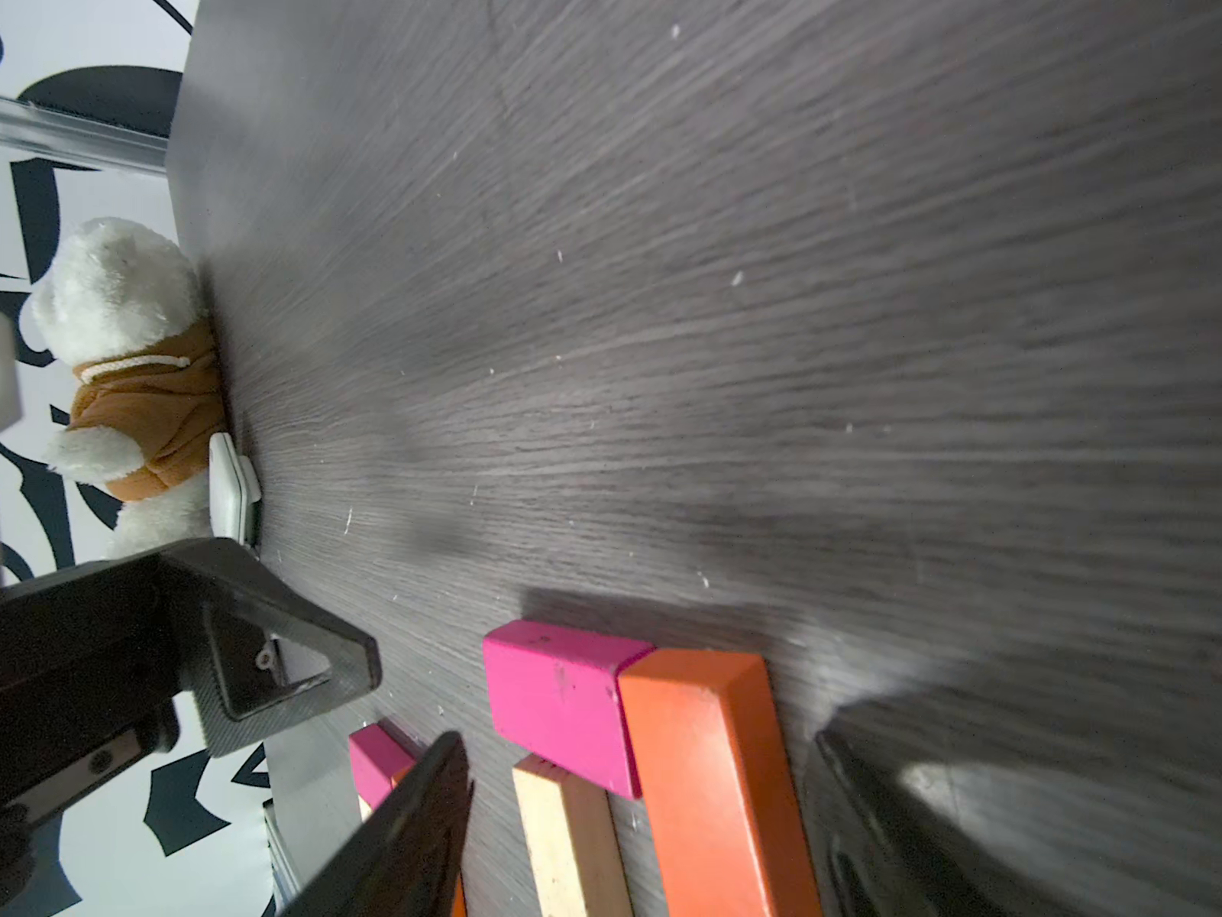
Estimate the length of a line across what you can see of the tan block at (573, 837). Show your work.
Real size ≈ 2.6 cm
Endpoints: (527, 848), (614, 828)
Apparent size = √((614 - 527)² + (848 - 828)²) = 89 px
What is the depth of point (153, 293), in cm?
41.6
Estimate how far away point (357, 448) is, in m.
0.245
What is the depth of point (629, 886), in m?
0.142
